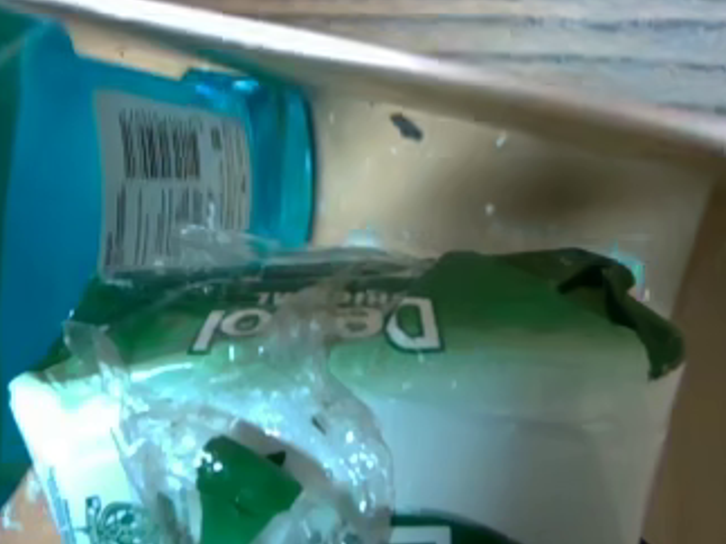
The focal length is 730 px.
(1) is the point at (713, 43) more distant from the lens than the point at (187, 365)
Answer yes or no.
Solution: yes
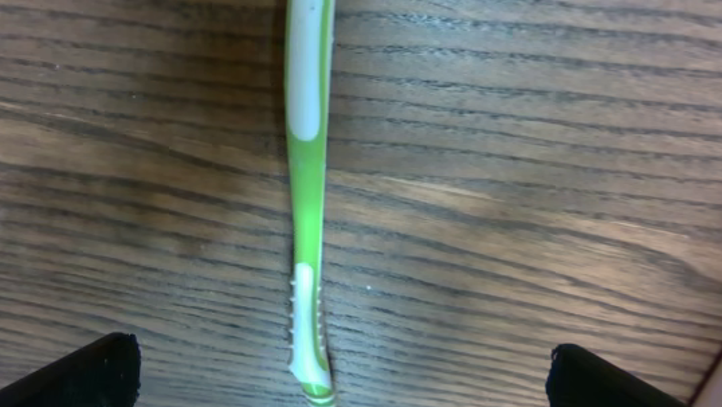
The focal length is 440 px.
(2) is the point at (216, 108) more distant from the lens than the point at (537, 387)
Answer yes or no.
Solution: no
